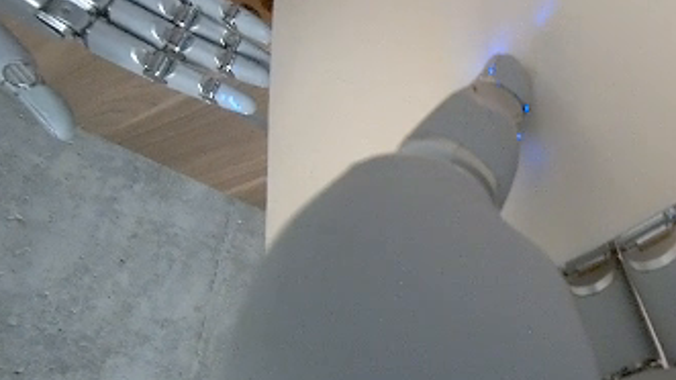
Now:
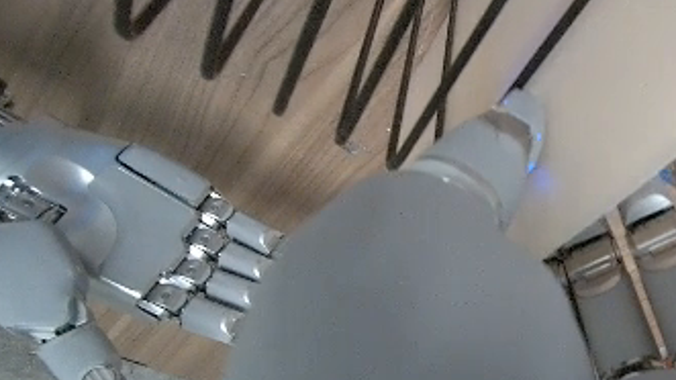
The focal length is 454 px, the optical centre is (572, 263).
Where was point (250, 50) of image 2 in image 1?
out of view
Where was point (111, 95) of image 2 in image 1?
out of view
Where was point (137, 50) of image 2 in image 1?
out of view
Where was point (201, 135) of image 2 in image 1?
out of view
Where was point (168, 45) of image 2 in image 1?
out of view
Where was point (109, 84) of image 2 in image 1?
out of view
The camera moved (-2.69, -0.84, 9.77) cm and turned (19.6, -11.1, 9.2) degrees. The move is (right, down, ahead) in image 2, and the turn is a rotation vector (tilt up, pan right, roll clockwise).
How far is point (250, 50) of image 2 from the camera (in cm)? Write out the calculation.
In image 1: out of view, so can't triangulate
Depth ≈ 34.0 cm
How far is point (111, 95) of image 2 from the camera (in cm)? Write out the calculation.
In image 1: out of view, so can't triangulate
Depth ≈ 35.9 cm
